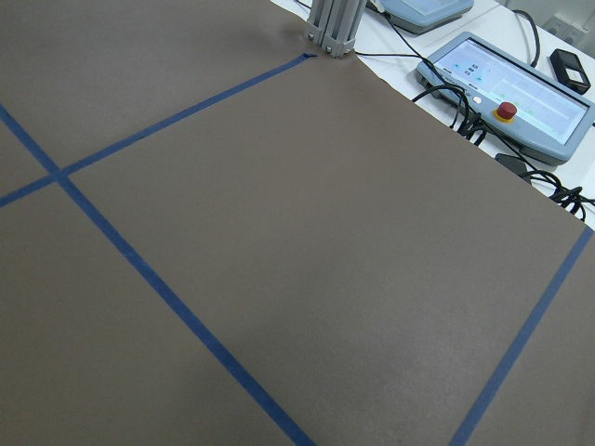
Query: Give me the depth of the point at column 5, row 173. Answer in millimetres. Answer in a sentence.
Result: The point at column 5, row 173 sits about 380 millimeters away.
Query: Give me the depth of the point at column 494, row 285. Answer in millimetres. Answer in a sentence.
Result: The point at column 494, row 285 sits about 415 millimeters away.
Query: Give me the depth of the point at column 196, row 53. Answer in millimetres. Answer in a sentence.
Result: The point at column 196, row 53 sits about 533 millimeters away.
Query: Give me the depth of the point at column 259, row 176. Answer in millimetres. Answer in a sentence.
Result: The point at column 259, row 176 sits about 437 millimeters away.
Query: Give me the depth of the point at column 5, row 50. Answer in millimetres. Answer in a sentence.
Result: The point at column 5, row 50 sits about 470 millimeters away.
